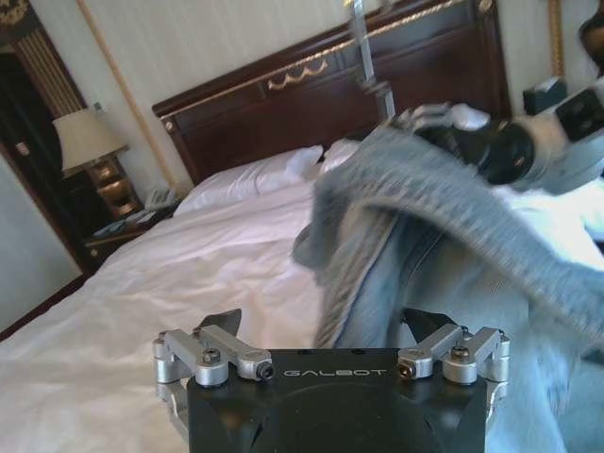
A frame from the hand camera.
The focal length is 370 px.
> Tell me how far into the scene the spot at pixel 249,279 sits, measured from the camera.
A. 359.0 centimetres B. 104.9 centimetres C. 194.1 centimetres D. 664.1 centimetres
B.
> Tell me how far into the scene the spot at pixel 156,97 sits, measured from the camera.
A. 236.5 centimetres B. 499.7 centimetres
A.
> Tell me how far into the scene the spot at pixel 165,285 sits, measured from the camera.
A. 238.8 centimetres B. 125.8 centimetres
B.
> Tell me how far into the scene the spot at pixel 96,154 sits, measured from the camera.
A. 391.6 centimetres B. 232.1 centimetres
B.
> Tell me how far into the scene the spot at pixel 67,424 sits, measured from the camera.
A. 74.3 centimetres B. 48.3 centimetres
A.
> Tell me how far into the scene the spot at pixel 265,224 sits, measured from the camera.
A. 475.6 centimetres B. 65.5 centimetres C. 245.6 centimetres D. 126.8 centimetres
D.
